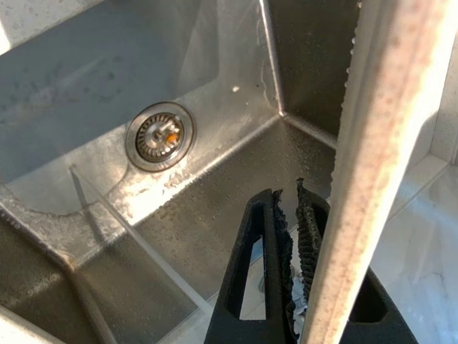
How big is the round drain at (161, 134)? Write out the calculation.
Physical size ≈ 11.8 cm
Edges: (133, 163), (185, 110)
Apparent size = √((185 - 133)² + (163 - 110)²) = 74 px
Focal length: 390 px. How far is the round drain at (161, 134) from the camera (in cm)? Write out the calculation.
Depth = focal length · physical size / apparent size = 390 · 11.8 / 74 = 62.2 cm
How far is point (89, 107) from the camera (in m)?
0.510
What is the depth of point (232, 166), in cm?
70.4
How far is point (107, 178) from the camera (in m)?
0.589
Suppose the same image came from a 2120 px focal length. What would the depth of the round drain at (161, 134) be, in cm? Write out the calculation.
Depth = focal length · physical size / apparent size = 2120 · 11.8 / 74 = 338.1 cm
